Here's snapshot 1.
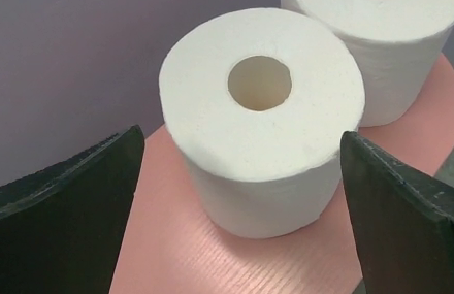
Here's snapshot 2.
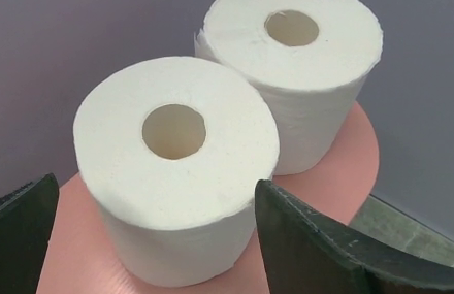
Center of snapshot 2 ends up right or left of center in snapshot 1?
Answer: Right.
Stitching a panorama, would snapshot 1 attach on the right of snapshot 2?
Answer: No.
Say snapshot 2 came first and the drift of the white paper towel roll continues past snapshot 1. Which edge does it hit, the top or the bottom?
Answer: The top.
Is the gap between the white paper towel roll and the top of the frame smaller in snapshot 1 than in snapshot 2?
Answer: Yes.
